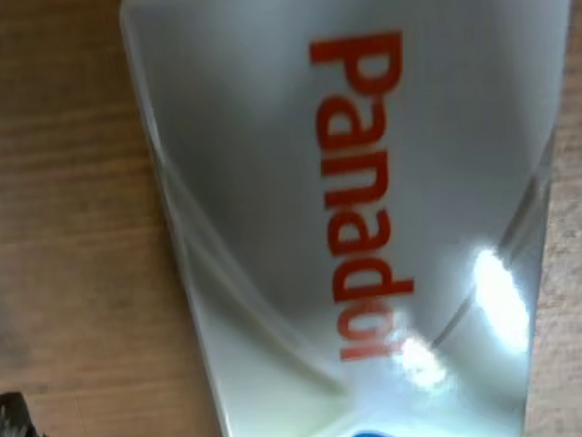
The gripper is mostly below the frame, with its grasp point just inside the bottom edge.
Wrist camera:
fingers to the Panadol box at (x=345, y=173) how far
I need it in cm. The fingertips are 4.8 cm from the Panadol box at (x=345, y=173).
